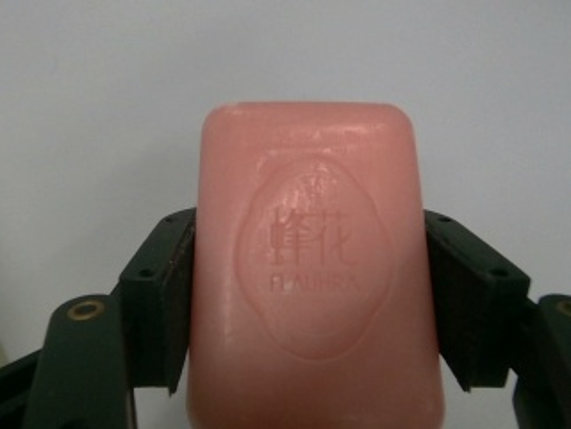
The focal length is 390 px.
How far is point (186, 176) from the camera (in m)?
0.15
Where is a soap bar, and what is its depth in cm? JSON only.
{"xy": [313, 347], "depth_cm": 7.5}
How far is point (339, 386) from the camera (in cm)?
7.3
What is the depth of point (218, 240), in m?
0.08
